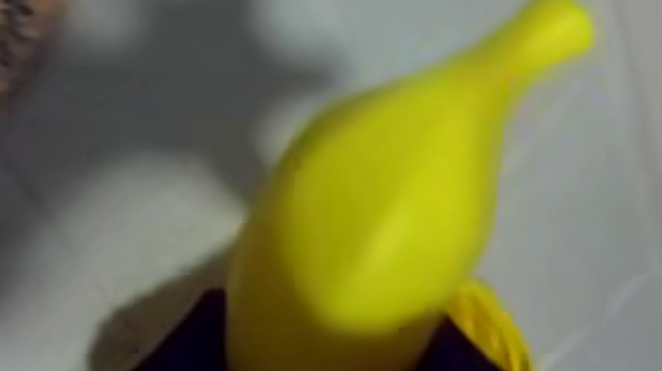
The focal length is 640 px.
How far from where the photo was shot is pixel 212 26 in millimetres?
292

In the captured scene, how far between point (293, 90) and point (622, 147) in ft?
0.82

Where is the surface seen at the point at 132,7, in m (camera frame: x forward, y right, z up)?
(0.276, -0.093, 0.082)

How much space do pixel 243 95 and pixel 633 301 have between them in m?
0.36

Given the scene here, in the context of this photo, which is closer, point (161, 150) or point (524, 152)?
point (161, 150)

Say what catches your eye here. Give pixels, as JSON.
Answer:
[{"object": "banana", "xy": [384, 209]}]

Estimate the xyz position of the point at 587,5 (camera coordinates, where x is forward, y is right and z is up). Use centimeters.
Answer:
(37.4, 16.6, 11.6)

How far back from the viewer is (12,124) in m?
0.27

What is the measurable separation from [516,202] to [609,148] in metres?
0.09

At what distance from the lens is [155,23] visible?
28.2 cm

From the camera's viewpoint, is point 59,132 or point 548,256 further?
point 548,256

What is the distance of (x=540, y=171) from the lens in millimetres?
392

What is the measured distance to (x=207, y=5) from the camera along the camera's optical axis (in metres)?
0.29

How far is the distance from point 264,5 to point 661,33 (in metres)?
0.27

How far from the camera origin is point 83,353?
308mm

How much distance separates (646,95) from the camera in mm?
413

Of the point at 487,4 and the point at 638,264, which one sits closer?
the point at 487,4

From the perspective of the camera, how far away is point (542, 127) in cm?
38.4
